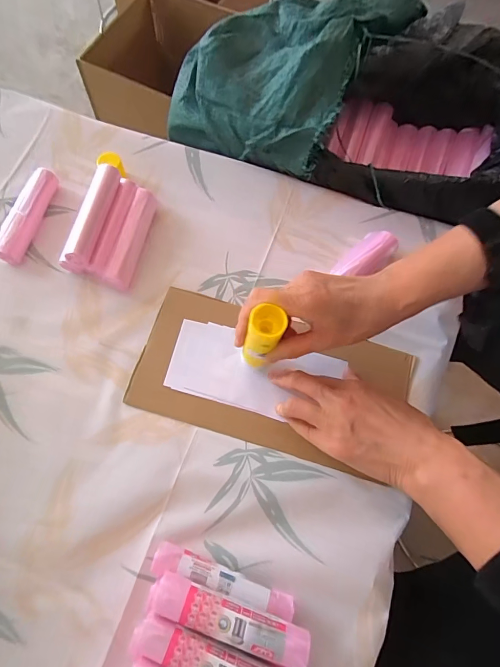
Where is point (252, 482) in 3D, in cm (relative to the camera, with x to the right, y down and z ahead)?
(0.1, 14.2, 35.3)

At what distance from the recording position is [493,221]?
0.298 m

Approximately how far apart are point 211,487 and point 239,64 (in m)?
0.468

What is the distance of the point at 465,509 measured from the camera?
26.3 centimetres

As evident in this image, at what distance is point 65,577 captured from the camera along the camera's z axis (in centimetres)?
31.0

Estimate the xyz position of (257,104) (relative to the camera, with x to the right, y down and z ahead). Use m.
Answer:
(0.005, -0.255, 0.449)

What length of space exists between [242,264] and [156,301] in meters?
0.108

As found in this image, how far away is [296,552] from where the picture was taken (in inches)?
13.03

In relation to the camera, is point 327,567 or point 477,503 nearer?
point 477,503

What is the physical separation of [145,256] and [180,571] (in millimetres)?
327

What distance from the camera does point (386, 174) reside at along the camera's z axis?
1.491ft

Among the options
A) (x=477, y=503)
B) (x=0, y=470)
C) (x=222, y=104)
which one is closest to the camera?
(x=477, y=503)

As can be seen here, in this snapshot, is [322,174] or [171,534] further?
[322,174]

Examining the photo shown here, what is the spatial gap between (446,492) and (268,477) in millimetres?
148

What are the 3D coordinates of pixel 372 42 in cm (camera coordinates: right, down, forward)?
(12.9, -31.1, 44.7)

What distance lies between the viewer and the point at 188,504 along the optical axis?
343 millimetres

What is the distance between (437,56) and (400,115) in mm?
79

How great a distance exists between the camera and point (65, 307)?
411mm

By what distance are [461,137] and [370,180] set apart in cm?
15.9

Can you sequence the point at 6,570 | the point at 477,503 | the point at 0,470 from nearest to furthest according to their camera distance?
the point at 477,503 < the point at 6,570 < the point at 0,470

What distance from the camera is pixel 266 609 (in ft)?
0.960

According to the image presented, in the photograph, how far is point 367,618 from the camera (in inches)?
12.50

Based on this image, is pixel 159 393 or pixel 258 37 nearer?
pixel 159 393
